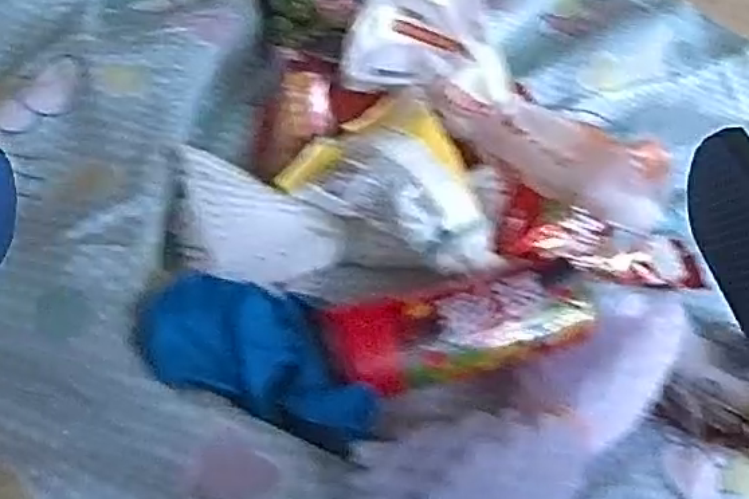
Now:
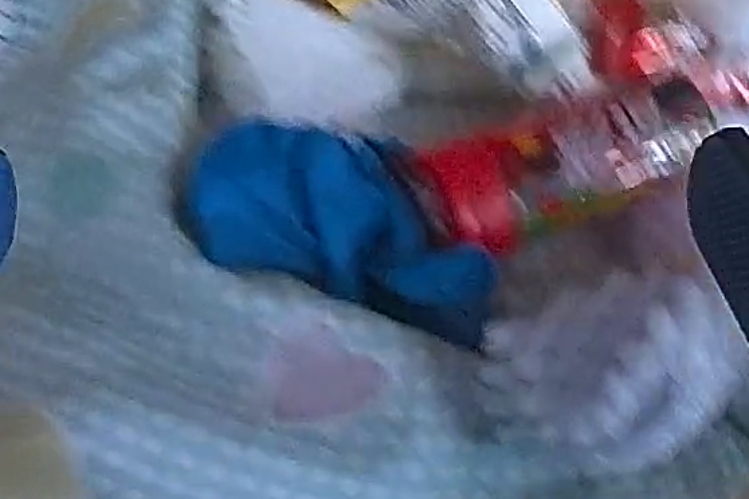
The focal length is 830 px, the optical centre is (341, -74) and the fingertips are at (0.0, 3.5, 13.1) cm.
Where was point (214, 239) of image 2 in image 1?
[160, 362]
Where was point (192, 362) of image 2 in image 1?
[135, 451]
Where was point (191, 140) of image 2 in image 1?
[152, 283]
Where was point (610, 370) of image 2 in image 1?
[442, 486]
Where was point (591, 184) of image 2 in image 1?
[469, 345]
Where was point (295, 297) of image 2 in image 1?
[215, 408]
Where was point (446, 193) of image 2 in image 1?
[348, 343]
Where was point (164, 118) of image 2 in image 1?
[131, 266]
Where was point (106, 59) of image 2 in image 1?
[90, 217]
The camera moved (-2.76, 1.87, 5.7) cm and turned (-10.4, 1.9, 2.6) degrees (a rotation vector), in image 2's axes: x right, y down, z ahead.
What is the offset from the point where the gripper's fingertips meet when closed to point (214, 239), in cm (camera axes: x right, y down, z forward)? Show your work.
Match in image 1: (160, 362)
Lens distortion: too large to triangulate
Depth by eye ≈ 18.3 cm
Right of the camera ≈ -3.0 cm
Down from the camera ≈ 7.3 cm
From the fingertips = (right, down, depth) − fingertips = (-3.0, 7.3, 18.3) − (0.0, 3.5, 13.1) = (-3.0, 3.8, 5.2) cm
Between the fingers? no
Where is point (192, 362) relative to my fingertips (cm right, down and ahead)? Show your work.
Match in image 1: (135, 451)
Lens distortion: too large to triangulate
Depth by eye ≈ 16.6 cm
Right of the camera ≈ -3.3 cm
Down from the camera ≈ 9.8 cm
From the fingertips = (right, down, depth) − fingertips = (-3.3, 9.8, 16.6) − (0.0, 3.5, 13.1) = (-3.3, 6.3, 3.5) cm
Between the fingers? no
